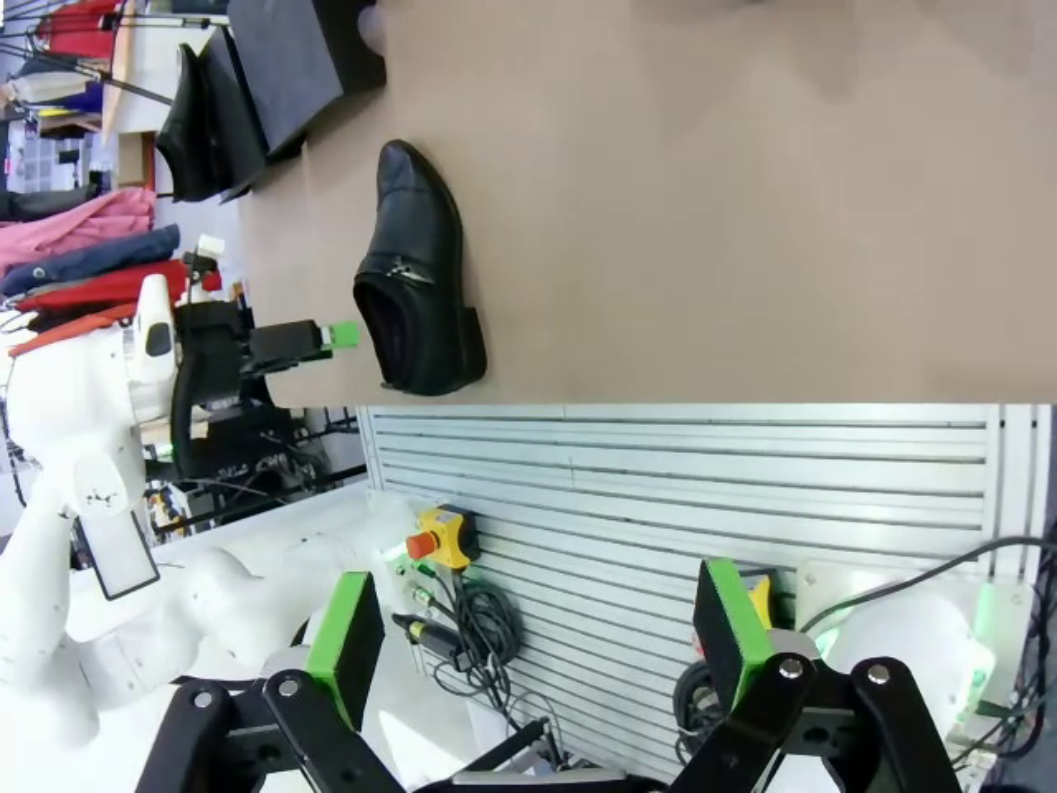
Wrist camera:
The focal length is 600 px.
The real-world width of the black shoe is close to 10.4 centimetres.
